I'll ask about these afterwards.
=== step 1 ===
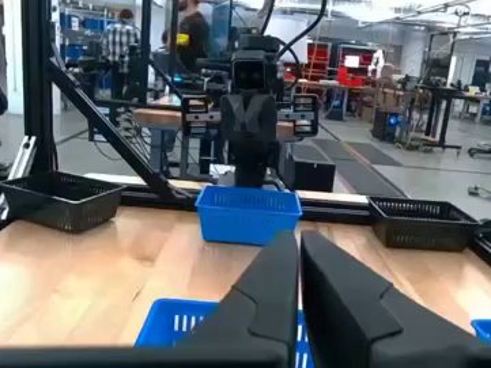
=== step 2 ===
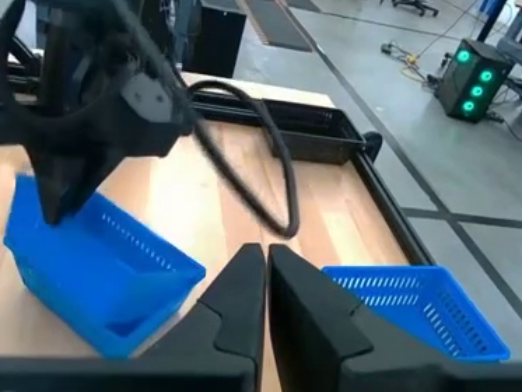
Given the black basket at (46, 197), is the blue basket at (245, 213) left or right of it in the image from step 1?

right

